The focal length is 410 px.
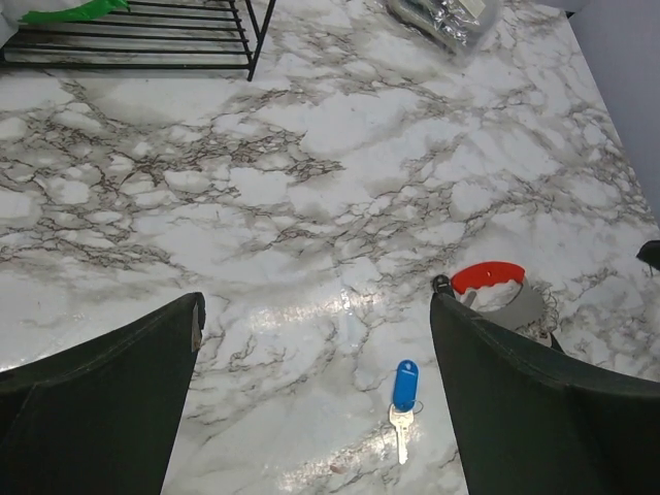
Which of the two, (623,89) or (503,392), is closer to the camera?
(503,392)

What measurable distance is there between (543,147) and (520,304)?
0.264m

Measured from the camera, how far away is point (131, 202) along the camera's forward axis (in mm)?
345

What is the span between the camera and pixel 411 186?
0.474m

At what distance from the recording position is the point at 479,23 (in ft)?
1.769

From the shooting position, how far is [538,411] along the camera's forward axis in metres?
0.072

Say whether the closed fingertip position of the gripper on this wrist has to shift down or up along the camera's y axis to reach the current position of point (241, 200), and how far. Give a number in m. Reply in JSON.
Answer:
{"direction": "up", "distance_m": 0.068}

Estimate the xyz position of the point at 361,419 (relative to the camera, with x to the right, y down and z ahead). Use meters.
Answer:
(0.026, 0.151, 0.365)

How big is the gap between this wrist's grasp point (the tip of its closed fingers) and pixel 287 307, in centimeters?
22.6

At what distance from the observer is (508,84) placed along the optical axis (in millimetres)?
613

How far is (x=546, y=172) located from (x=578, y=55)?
313 mm

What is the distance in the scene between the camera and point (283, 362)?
0.354m

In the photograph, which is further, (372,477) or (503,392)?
(372,477)

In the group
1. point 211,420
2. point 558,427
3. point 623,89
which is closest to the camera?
point 558,427

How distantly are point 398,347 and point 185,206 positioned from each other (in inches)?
9.58

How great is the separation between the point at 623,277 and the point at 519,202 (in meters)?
0.204

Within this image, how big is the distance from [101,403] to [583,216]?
65.7 cm

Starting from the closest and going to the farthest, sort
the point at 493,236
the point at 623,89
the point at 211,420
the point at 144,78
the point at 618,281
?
the point at 211,420, the point at 144,78, the point at 493,236, the point at 618,281, the point at 623,89

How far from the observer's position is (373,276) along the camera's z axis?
16.39 inches

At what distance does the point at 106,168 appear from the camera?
0.345 meters

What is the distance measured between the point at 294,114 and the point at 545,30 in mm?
551

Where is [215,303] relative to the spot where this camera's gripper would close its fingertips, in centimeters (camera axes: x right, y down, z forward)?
(-9.5, 2.5, 19.7)

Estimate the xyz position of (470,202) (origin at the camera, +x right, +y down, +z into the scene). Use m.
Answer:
(0.172, -0.062, 0.504)

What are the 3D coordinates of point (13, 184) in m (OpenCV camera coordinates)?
(-0.251, -0.054, 0.314)

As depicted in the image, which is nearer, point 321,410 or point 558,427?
point 558,427

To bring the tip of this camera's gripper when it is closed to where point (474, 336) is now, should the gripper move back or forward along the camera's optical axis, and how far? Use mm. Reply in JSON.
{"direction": "back", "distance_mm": 45}

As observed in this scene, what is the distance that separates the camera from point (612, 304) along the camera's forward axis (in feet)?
1.807
